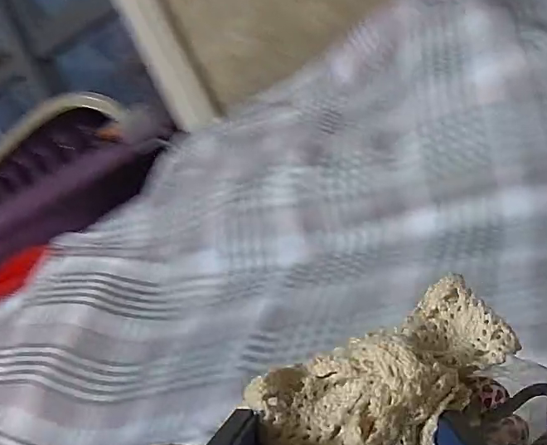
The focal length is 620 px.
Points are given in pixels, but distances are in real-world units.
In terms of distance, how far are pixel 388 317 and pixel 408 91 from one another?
0.748ft

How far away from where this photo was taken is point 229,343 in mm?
422

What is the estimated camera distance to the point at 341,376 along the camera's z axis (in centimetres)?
13.0

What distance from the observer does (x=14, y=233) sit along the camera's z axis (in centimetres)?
148.8

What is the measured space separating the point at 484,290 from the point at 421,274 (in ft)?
0.186

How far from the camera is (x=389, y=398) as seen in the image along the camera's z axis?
0.402ft

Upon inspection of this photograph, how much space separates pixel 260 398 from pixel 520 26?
16.94 inches

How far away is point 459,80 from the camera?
46.2cm

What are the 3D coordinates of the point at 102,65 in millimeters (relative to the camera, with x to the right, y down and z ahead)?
(-576, -524, 1971)

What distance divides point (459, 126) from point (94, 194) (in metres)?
1.093

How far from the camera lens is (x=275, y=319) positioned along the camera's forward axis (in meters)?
0.418

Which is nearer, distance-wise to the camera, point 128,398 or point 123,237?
point 128,398

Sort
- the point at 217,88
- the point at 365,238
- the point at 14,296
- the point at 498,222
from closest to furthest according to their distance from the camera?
the point at 498,222 < the point at 365,238 < the point at 14,296 < the point at 217,88

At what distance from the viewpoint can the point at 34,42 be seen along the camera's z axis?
200.9 cm

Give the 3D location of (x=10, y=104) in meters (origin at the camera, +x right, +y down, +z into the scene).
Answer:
(-0.966, -0.439, 2.098)

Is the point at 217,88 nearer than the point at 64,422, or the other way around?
the point at 64,422

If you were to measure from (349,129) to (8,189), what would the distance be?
5.895 feet

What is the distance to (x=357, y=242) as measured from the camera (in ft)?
1.545

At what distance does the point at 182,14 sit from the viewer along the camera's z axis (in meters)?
0.834

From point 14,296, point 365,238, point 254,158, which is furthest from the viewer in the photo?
point 14,296

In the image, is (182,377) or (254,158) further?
(254,158)

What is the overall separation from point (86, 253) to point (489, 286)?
16.17 inches

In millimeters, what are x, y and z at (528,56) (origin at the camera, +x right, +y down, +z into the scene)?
(189, -130, 431)
